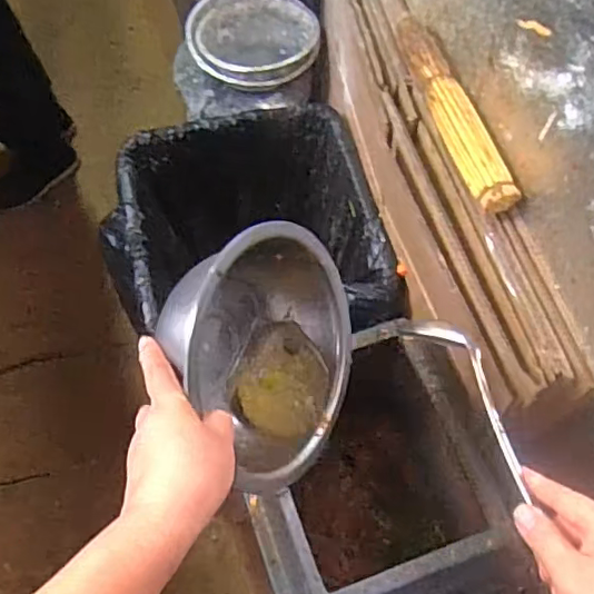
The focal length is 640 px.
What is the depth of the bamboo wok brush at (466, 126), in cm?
80.2
